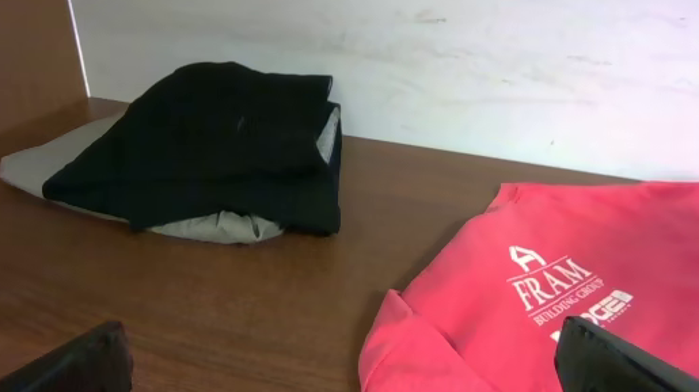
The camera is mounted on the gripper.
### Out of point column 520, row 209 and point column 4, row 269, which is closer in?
Point column 4, row 269.

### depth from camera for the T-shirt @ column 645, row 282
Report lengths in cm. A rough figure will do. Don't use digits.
Forty centimetres.

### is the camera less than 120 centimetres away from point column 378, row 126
Yep.

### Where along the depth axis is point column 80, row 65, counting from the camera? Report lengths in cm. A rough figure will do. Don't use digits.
Sixty-seven centimetres.

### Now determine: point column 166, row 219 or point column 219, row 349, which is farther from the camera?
Point column 166, row 219.

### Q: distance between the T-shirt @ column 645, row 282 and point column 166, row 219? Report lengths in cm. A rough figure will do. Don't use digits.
Forty-three centimetres.

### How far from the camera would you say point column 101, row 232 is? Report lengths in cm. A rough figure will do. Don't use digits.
Forty centimetres.

